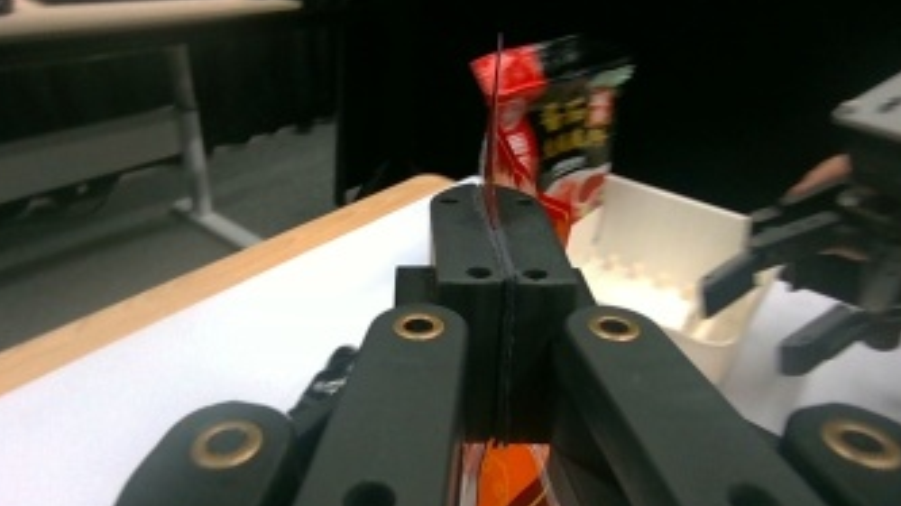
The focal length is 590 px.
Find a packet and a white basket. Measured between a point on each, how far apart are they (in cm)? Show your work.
Packet: at (564, 77), depth ≈ 45.6 cm
White basket: at (653, 239), depth ≈ 54.0 cm
Offset in the image plane ≈ 15.8 cm
Depth offset = 54.0 - 45.6 = 8.4 cm
Distance = √(offset in the image plane² + depth offset²) = √(15.8² + 8.4²) = 17.9 cm
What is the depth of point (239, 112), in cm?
247.4
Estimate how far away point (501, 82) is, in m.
0.428
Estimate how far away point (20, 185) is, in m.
1.555
